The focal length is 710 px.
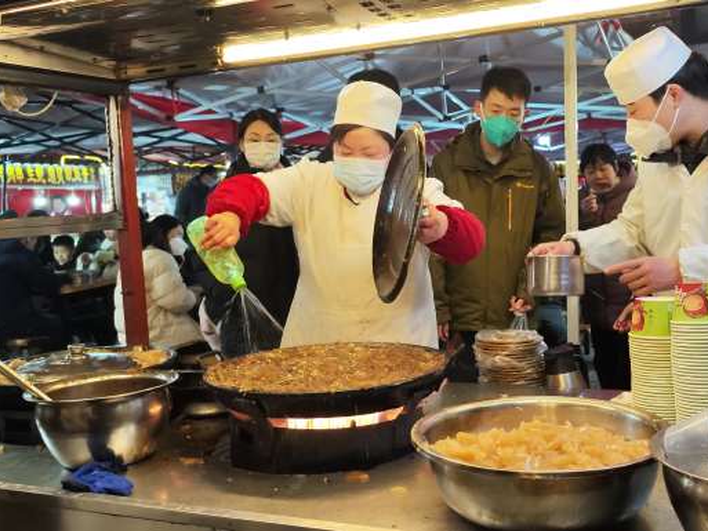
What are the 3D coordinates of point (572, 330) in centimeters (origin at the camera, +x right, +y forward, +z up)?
(125, 399, -37)

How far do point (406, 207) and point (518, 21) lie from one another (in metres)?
0.62

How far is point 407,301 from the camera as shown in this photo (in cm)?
231

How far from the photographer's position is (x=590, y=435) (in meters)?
1.41

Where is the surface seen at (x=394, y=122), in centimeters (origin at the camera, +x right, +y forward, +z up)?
(13, 232, 47)

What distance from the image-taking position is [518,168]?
3293 mm

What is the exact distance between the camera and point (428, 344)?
237 centimetres

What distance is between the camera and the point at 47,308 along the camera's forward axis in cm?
690

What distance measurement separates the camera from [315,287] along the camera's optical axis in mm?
2390

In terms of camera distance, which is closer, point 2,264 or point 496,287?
point 496,287

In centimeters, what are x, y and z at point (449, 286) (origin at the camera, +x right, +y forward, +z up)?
(45, 334, -10)

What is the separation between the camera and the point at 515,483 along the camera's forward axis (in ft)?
3.78

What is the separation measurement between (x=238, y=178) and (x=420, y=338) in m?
0.78

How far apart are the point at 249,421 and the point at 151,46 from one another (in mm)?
1425

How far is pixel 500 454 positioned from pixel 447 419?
23cm

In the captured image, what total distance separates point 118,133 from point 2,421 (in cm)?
122

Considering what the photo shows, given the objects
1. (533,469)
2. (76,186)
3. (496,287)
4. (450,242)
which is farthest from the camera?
(76,186)

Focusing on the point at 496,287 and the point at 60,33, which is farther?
the point at 496,287

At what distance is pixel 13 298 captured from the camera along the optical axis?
5.86 m

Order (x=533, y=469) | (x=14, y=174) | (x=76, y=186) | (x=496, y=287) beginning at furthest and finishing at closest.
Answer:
(x=76, y=186)
(x=14, y=174)
(x=496, y=287)
(x=533, y=469)

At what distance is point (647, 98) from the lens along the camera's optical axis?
7.01 ft

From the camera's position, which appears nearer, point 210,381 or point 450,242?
point 210,381

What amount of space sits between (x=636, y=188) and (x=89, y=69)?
2.00 m
